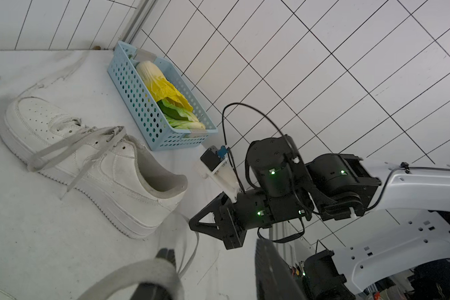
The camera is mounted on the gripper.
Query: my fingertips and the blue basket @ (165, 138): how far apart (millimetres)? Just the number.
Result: 400
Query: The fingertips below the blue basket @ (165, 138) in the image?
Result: yes
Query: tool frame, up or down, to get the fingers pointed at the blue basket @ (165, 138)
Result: down
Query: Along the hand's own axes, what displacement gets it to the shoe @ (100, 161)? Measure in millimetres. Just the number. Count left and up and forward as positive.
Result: (+138, -89, +190)
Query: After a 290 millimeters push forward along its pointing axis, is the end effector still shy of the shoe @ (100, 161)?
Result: no
